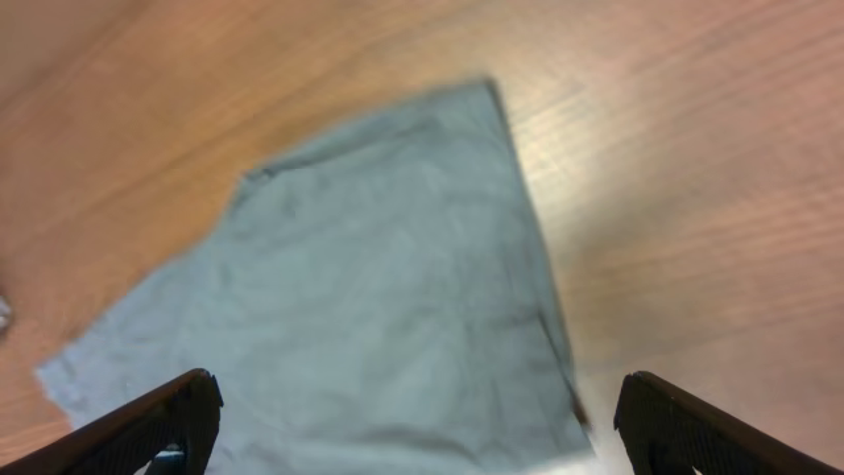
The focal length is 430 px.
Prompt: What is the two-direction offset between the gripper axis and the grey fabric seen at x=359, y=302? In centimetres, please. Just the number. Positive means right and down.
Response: (-5.2, 13.3)

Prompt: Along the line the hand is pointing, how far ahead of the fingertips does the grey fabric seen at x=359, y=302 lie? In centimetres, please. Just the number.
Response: 23.8

